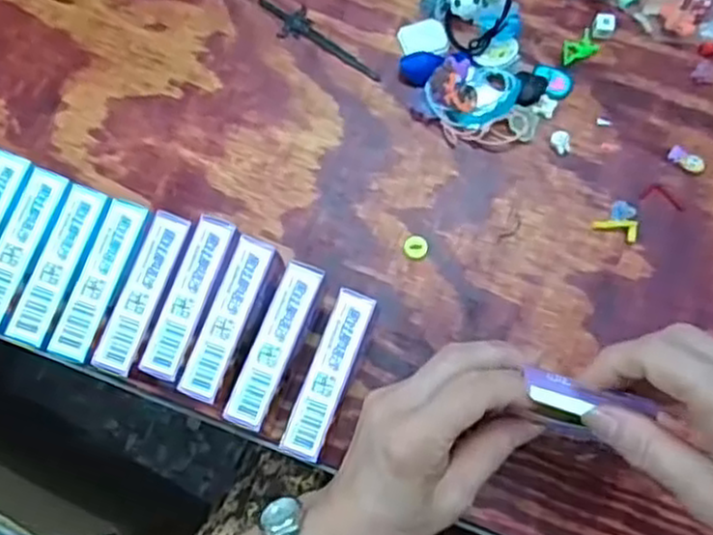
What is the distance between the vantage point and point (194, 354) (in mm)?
403

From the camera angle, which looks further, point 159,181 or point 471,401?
point 159,181

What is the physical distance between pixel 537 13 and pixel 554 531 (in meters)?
0.351

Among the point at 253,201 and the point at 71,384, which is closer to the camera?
the point at 253,201

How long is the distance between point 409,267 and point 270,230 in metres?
0.093

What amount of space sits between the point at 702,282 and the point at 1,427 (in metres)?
0.953

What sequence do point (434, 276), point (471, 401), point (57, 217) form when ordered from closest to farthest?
point (471, 401)
point (57, 217)
point (434, 276)

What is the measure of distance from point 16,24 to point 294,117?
209 mm

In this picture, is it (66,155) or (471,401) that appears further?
(66,155)

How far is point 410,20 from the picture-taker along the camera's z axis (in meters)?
0.536

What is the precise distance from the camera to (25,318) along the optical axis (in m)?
0.407

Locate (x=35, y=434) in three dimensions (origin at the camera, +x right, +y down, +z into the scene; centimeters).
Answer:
(-45.7, 23.7, 107.1)

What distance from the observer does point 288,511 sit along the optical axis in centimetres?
37.9

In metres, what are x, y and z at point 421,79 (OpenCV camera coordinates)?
(0.044, -0.128, 0.512)

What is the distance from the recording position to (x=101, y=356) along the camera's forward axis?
402 mm

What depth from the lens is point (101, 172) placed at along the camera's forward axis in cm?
50.0

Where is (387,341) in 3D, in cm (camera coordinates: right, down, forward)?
(2.0, 4.6, 47.3)

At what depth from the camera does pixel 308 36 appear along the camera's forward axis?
1.733 ft

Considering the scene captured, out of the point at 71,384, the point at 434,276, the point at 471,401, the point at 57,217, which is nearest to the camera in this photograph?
the point at 471,401

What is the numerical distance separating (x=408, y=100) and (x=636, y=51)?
0.169 metres

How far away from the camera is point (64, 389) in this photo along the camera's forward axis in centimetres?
107.7

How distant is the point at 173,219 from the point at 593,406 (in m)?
0.244

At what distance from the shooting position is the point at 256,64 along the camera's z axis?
523 mm
